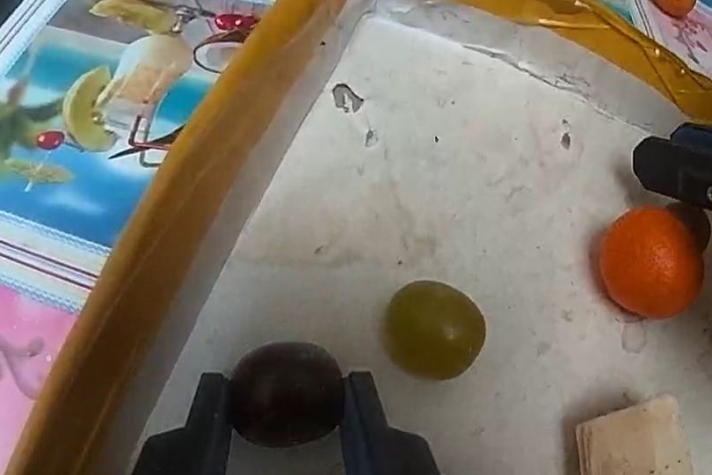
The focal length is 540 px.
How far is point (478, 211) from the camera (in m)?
0.16
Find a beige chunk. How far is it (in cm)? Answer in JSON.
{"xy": [634, 456], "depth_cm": 10.3}
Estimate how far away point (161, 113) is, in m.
0.18
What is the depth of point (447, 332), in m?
0.12
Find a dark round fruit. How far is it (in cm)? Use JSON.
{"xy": [287, 388], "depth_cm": 11.2}
